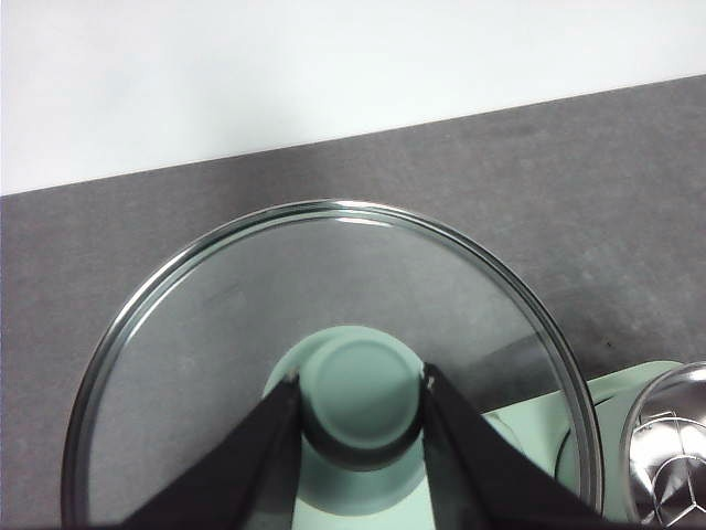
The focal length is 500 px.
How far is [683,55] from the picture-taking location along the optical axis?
602 millimetres

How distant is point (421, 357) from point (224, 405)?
81mm

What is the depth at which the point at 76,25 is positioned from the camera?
354mm

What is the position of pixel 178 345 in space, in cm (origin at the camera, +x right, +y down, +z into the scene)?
(-5.8, 2.5, 16.0)

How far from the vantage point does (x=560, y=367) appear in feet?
0.53

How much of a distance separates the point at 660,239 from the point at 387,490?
50.9 centimetres

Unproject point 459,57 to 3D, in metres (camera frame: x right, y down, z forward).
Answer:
(0.096, -0.203, 0.493)

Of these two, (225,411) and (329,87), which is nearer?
(225,411)

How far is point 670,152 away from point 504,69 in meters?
0.22

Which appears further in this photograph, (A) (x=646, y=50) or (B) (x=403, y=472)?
(A) (x=646, y=50)

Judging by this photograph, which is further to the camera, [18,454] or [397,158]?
[397,158]

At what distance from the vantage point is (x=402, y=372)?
0.376 ft

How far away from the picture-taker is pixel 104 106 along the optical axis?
0.42 metres

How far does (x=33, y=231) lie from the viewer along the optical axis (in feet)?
1.50

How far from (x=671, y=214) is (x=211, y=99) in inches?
18.92

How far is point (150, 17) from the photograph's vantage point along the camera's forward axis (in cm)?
36.5

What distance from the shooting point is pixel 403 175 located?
1.724ft
